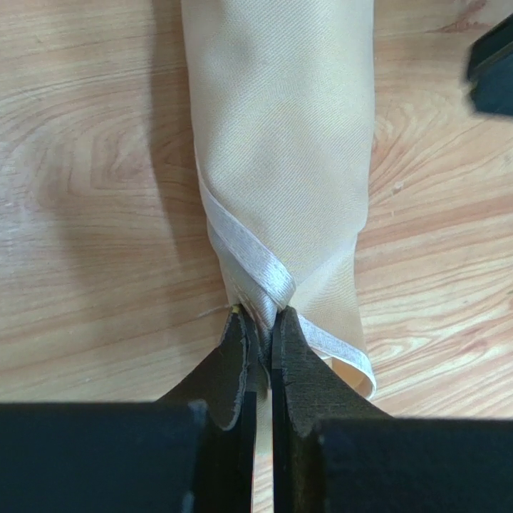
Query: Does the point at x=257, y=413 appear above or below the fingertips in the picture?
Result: below
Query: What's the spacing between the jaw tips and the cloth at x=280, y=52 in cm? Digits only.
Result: 8.0
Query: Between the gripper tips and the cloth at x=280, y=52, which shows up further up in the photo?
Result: the cloth at x=280, y=52
